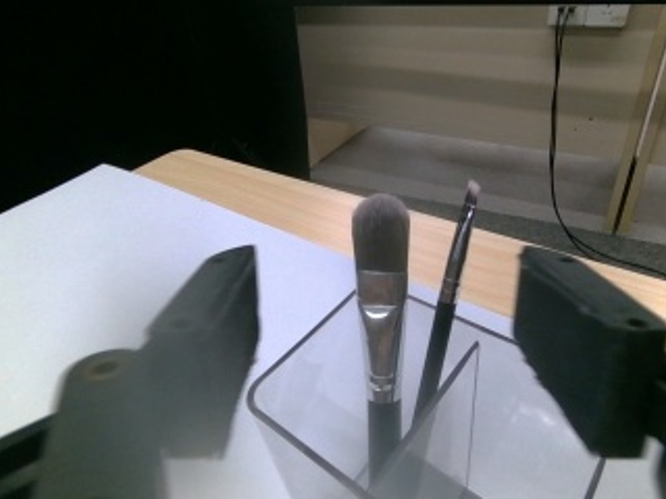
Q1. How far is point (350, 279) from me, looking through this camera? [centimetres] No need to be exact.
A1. 31 cm

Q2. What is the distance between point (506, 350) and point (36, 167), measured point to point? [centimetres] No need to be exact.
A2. 120 cm

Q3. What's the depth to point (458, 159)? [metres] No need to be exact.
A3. 1.66 m

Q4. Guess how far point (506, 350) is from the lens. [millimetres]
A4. 132 mm

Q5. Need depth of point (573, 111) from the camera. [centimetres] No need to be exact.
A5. 118 cm

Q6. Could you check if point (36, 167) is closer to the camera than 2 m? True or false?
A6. True

